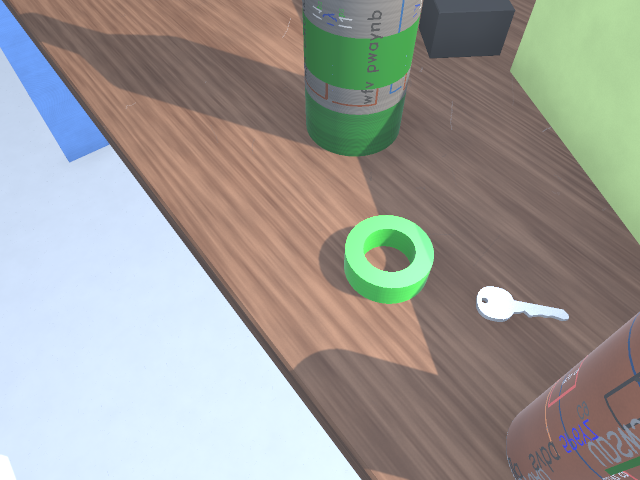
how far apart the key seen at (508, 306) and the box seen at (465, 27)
~0.261 m.

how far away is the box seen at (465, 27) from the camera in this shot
~0.414 m.

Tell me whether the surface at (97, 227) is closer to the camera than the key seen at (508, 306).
No.

